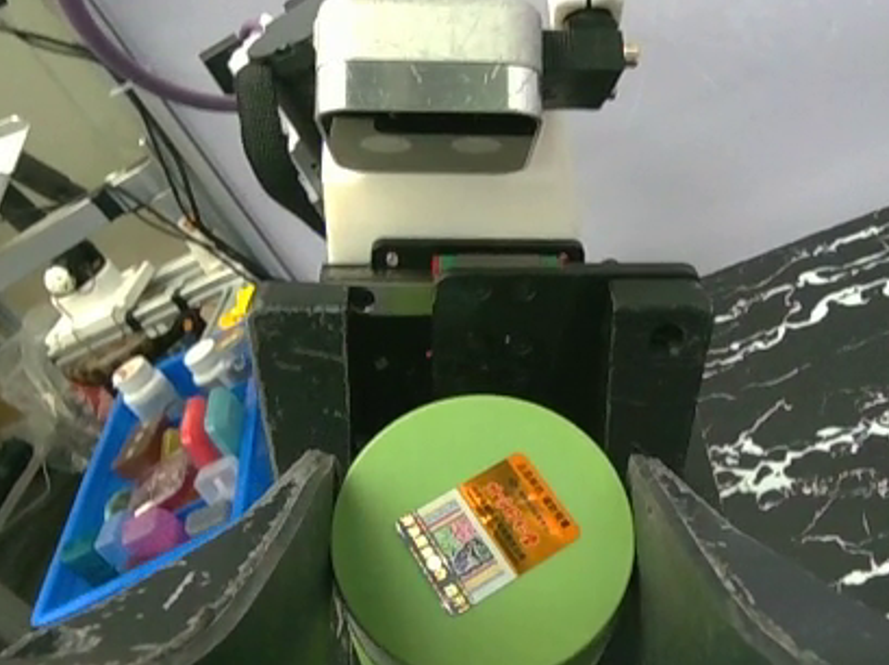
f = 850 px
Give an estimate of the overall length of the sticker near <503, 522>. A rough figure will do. 1 in.
